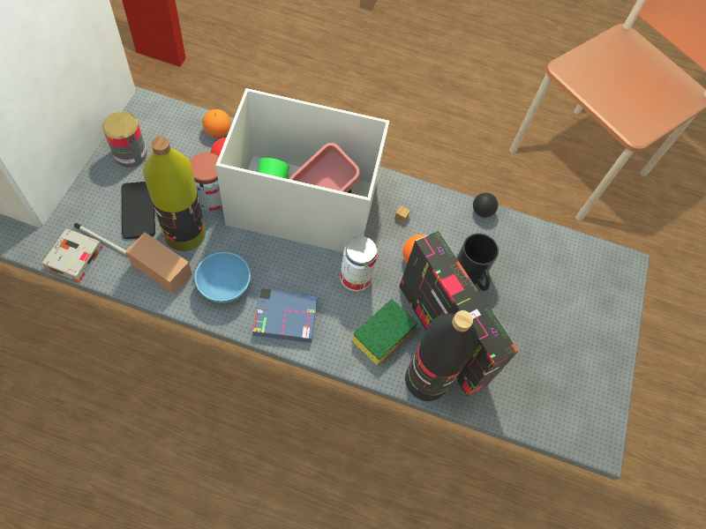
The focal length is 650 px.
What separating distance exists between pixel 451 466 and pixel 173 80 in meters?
1.830

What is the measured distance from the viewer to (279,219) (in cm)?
136.2

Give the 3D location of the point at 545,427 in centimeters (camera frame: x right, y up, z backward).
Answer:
(37.9, -32.0, -128.3)

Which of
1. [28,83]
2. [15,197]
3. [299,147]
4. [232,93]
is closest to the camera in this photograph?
[28,83]

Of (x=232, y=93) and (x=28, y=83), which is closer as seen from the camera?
(x=28, y=83)

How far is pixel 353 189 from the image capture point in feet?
4.924

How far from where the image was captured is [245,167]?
4.825 ft

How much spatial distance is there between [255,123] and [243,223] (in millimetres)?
218

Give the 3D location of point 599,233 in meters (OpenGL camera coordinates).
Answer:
(0.939, 0.119, -2.486)

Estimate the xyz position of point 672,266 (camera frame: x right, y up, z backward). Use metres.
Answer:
(1.194, -0.008, -2.444)

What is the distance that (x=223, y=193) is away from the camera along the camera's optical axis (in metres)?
1.318

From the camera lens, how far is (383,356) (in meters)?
1.292

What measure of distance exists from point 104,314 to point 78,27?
112.3 cm

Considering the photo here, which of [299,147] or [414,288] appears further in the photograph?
[299,147]

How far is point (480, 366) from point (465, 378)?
3.74 inches

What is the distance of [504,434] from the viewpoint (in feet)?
4.162

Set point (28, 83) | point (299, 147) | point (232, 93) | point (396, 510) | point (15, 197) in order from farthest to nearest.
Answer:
point (232, 93) → point (396, 510) → point (299, 147) → point (15, 197) → point (28, 83)

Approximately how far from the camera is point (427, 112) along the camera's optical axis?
2690 mm

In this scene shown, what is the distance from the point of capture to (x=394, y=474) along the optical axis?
6.570 feet

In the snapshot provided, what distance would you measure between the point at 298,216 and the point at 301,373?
914 mm

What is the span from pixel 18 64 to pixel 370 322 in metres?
0.795

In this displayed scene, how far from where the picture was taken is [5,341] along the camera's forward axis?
6.851ft

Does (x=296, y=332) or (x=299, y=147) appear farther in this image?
(x=299, y=147)
